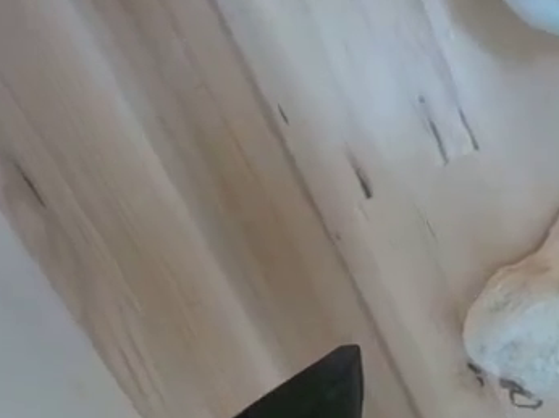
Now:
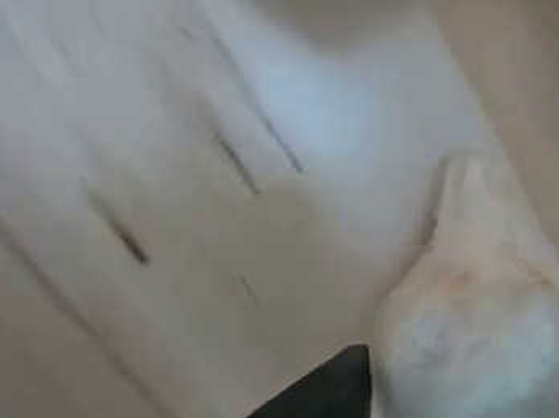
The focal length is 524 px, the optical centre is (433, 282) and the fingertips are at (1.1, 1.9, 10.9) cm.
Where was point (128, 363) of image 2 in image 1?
[347, 263]
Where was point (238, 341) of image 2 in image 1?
[416, 262]
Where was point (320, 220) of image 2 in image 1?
[484, 187]
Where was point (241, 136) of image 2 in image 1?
[443, 121]
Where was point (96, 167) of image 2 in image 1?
[351, 129]
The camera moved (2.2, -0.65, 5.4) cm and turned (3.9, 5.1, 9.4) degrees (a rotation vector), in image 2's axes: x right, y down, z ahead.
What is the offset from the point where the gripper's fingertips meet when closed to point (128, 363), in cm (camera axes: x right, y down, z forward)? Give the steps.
Same point in image 1: (347, 263)
Lens distortion: small
With the camera's turn undone = (347, 263) rotated by (-3.9, -5.1, -9.4) degrees = (299, 317)
Parallax in x = 299 - 128 = 171 px
Pixels from centre = 299 - 433 = -134 px
Depth = (focal length * move right - pixels from centre * move ahead) / parallax = (524 * 2.2 - (-134) * 5.4) / 171 = (1152.8 - (-723.6)) / 171 = 1876.4 / 171 = 11.0 cm
Right of the camera = (x - centre x) * depth / focal length = (128 - 433) * 11.0 / 524 = -6.4 cm
Down from the camera = (y - centre y) * depth / focal length = (363 - 282) * 11.0 / 524 = 1.7 cm
From the fingertips = (right, down, depth) - fingertips = (-6.4, 1.7, 11.0) - (1.1, 1.9, 10.9) = (-7.5, -0.2, 0.1) cm
Between the fingers? no
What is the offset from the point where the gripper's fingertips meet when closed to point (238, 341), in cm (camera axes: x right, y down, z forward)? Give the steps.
Same point in image 1: (416, 262)
Lens distortion: small
With the camera's turn undone = (416, 262) rotated by (-3.9, -5.1, -9.4) degrees = (369, 304)
Parallax in x = 369 - 238 = 131 px
Pixels from centre = 369 - 433 = -64 px
Depth = (focal length * move right - pixels from centre * move ahead) / parallax = (524 * 2.2 - (-64) * 5.4) / 131 = (1152.8 - (-345.6)) / 131 = 1498.4 / 131 = 11.4 cm
Right of the camera = (x - centre x) * depth / focal length = (238 - 433) * 11.4 / 524 = -4.2 cm
Down from the camera = (y - centre y) * depth / focal length = (341 - 282) * 11.4 / 524 = 1.3 cm
From the fingertips = (right, down, depth) - fingertips = (-4.2, 1.3, 11.4) - (1.1, 1.9, 10.9) = (-5.3, -0.6, 0.5) cm
Between the fingers? no
